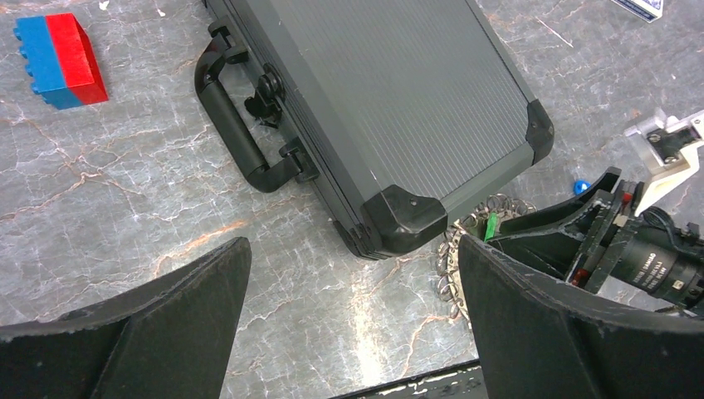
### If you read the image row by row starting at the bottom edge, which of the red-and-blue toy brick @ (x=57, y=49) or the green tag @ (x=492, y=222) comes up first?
the green tag

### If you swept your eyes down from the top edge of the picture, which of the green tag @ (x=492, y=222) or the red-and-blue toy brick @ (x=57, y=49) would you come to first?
the red-and-blue toy brick

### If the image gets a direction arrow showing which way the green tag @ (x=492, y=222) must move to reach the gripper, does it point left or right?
left

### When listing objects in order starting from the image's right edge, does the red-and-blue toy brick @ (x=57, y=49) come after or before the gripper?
after

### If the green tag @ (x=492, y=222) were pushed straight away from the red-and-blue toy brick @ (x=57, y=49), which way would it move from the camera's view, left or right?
right

